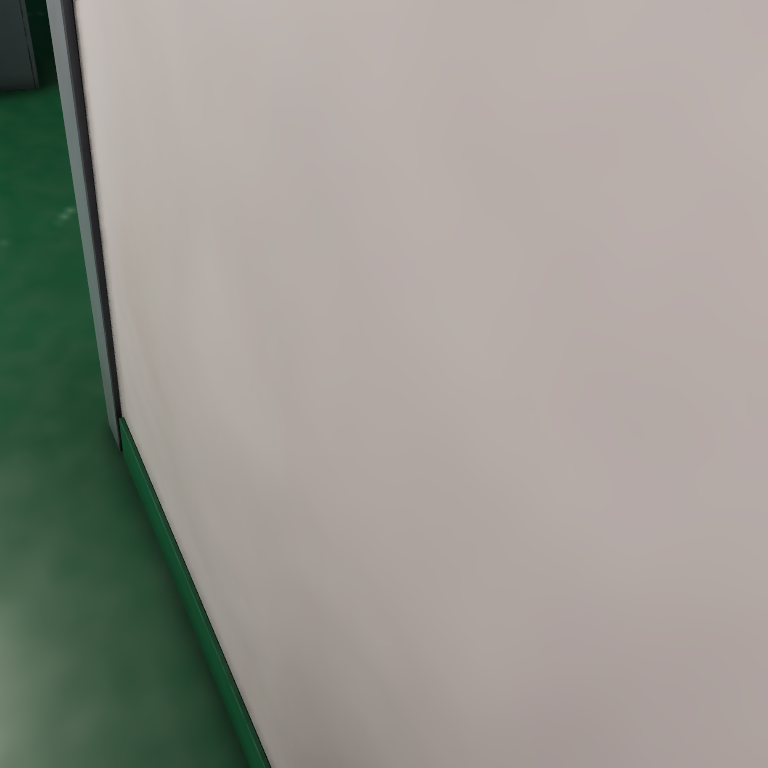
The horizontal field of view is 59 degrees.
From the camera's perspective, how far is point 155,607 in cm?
99.3

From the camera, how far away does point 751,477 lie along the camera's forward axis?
0.152 metres

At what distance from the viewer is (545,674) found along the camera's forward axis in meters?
0.246

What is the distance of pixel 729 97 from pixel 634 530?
0.365ft

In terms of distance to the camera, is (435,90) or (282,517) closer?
(435,90)

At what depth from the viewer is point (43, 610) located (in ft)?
3.132

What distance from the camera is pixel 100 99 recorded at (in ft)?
1.878

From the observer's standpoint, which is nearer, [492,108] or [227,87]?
[492,108]

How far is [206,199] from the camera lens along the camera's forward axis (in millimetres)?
414

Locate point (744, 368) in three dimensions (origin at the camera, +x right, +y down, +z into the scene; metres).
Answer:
(0.078, -0.003, 0.146)

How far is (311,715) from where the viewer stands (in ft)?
1.851

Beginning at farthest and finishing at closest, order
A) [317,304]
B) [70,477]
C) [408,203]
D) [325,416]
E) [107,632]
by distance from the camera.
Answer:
[70,477] > [107,632] > [325,416] > [317,304] > [408,203]

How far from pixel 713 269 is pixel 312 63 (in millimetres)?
182

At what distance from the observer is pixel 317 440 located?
14.64 inches

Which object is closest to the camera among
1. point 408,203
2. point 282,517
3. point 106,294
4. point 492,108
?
point 492,108

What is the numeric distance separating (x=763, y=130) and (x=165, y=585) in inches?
40.70

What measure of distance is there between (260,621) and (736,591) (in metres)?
0.533

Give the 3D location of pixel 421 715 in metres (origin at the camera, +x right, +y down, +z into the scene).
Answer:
(0.020, 0.176, 0.358)

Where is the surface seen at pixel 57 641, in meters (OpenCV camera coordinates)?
(-0.453, 0.357, 0.936)

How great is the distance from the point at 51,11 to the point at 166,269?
0.263 m

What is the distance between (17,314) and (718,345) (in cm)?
131.6

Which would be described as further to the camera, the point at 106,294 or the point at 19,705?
the point at 19,705

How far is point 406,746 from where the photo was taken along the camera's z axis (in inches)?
15.40
